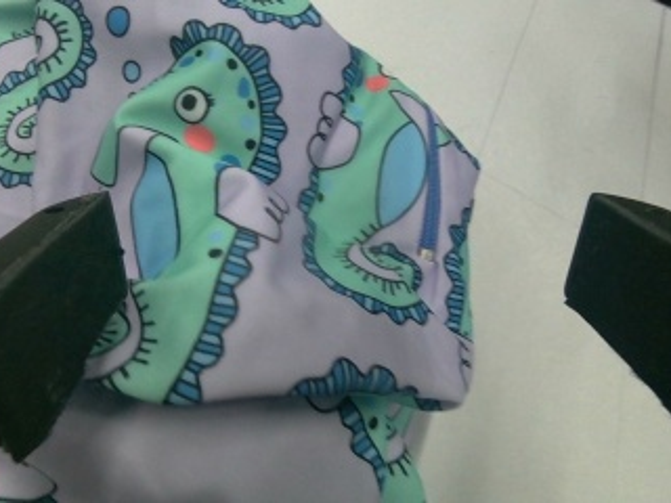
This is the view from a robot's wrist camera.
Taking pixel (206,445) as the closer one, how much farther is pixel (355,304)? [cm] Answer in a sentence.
Subtracting the depth of pixel (206,445) from that of pixel (355,304) gives 2.0 centimetres.

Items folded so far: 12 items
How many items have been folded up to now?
12 items

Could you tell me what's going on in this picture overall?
A pale purple fabric item printed with green and blue cartoon seahorses lies folded on a light, whitish surface. Two dark gripper fingers come in from the left and right edges of the view.

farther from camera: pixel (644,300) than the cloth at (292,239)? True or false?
false

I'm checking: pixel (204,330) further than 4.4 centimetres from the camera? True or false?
true

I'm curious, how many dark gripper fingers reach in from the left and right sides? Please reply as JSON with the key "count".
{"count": 2}

